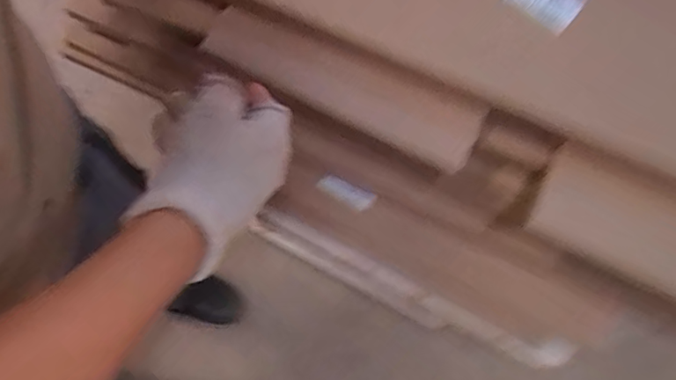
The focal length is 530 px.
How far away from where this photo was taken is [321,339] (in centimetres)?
113.4

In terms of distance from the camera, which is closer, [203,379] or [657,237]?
[657,237]

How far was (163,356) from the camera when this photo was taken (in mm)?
1153

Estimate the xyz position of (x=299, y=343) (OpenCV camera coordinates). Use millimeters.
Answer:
(-84, 333, 1143)

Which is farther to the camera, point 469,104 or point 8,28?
point 469,104

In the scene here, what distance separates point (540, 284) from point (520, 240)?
5.5 centimetres

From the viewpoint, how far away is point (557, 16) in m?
0.533

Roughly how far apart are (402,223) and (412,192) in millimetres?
41

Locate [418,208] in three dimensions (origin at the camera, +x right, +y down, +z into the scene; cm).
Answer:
(8.8, 2.0, 60.5)

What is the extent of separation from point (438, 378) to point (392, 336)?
0.380 feet

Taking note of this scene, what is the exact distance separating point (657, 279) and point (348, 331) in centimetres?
70.4

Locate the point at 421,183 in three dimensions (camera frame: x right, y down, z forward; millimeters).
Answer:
(89, -7, 591)

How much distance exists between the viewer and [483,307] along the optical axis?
61.8cm

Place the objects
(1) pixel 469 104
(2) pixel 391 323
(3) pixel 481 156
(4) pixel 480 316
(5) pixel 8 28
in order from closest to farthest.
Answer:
(5) pixel 8 28 < (1) pixel 469 104 < (3) pixel 481 156 < (4) pixel 480 316 < (2) pixel 391 323

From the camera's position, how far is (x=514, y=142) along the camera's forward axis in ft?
1.691

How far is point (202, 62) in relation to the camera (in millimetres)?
540

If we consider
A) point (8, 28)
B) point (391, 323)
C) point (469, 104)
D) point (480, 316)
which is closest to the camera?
point (8, 28)

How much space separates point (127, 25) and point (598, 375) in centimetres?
89.9

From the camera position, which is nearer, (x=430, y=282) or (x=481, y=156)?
(x=481, y=156)

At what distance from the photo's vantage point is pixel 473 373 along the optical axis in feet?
3.380

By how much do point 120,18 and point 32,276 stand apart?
1.122 feet

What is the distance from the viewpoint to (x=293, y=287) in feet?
3.770

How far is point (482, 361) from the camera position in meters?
1.019
